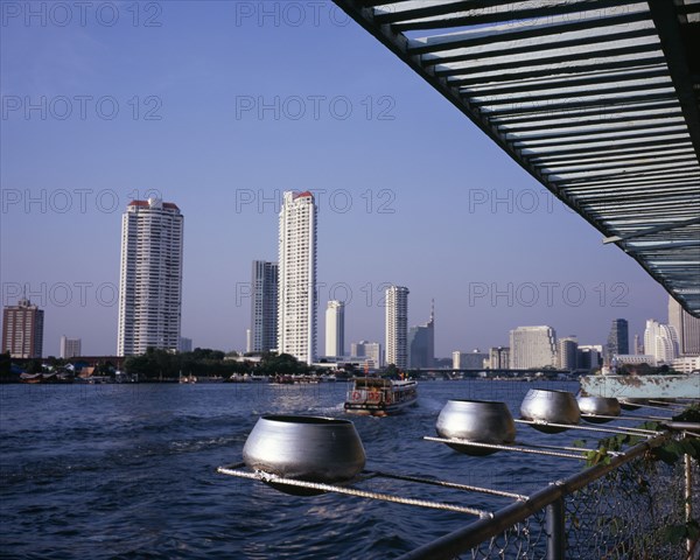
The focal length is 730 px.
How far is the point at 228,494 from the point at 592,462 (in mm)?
21904

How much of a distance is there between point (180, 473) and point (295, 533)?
40.3 ft

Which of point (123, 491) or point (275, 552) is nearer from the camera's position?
point (275, 552)

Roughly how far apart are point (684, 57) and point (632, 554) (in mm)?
2958

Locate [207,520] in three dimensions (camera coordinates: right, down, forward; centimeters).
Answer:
(-404, 681, 2075)

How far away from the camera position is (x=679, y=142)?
18.5 feet

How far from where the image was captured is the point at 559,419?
21.5ft

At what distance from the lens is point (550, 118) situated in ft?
17.4

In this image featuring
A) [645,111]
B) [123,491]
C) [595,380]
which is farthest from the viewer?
[123,491]

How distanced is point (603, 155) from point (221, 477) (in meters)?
26.0

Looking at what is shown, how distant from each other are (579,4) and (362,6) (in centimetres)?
107

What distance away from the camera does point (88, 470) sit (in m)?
30.5

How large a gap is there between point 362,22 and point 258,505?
20.8m

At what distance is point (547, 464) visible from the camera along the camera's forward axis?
3000 centimetres

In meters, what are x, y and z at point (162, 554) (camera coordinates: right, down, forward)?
(-4.47, 6.55, 17.52)

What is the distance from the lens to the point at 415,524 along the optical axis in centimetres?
1962

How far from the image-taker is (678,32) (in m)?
3.06

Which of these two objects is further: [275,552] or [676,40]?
[275,552]

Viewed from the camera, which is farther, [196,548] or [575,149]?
[196,548]

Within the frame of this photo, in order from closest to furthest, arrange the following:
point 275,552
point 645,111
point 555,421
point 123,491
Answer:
point 645,111 → point 555,421 → point 275,552 → point 123,491

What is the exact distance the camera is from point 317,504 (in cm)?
2266

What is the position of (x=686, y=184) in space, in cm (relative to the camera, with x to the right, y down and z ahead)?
(313, -88, 682)

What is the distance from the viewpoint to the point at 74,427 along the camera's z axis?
5103 centimetres
